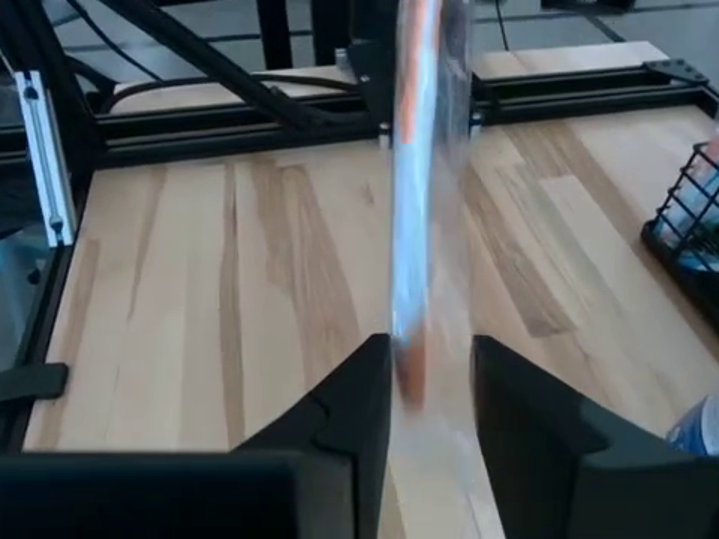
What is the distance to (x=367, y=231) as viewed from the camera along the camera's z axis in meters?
0.456

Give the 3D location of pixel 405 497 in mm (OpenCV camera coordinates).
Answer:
(29, 142, 299)

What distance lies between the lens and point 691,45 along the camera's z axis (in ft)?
8.911

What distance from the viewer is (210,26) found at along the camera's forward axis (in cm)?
251.9

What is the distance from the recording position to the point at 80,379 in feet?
1.172

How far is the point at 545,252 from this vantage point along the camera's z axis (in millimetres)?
435

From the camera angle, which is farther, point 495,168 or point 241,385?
point 495,168

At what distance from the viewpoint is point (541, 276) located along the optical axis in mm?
416

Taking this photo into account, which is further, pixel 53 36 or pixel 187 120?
pixel 187 120

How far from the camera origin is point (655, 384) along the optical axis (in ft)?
1.133

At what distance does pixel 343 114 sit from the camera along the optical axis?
54.6 centimetres

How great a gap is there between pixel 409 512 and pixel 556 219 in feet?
1.008

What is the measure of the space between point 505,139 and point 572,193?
109mm

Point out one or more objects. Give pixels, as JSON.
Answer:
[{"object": "orange handle", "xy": [415, 352]}]

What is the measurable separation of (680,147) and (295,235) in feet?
1.489

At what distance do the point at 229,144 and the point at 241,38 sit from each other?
7.083 ft

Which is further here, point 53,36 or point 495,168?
point 495,168

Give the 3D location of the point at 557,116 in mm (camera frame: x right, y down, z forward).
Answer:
(243, -188, 580)
